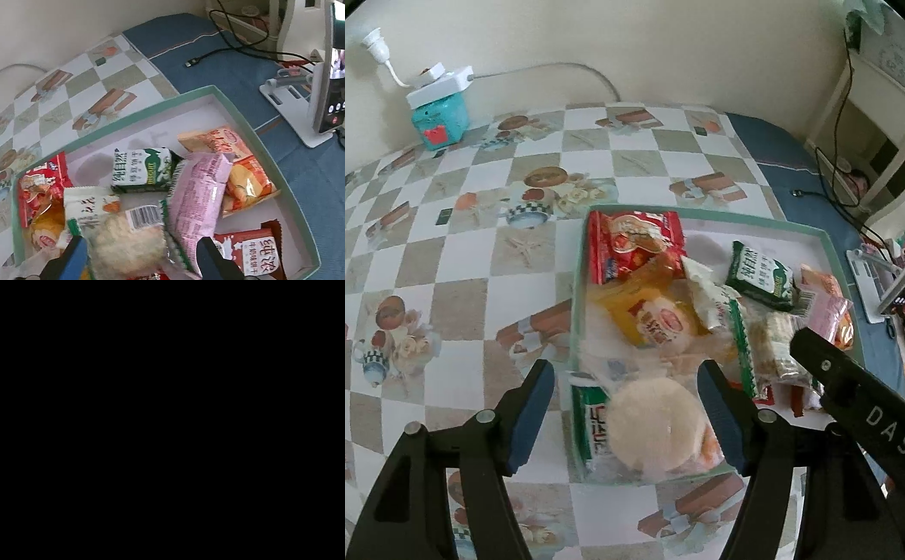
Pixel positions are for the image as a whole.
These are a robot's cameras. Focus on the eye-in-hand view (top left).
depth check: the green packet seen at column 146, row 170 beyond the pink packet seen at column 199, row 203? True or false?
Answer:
True.
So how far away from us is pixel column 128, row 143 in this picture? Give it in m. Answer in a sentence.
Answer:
Relative to the camera, pixel column 128, row 143 sits at a depth of 0.26 m.
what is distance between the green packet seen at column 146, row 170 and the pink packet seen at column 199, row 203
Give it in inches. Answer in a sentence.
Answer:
The pink packet seen at column 199, row 203 lies at a distance from the green packet seen at column 146, row 170 of about 3 in.
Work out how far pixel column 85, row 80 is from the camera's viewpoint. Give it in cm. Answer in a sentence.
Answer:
Pixel column 85, row 80 has a depth from the camera of 36 cm.
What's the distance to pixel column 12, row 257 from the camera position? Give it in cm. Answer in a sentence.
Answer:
In this image, the depth of pixel column 12, row 257 is roughly 18 cm.
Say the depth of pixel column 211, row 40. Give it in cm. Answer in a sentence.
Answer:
Pixel column 211, row 40 appears at a camera distance of 37 cm.
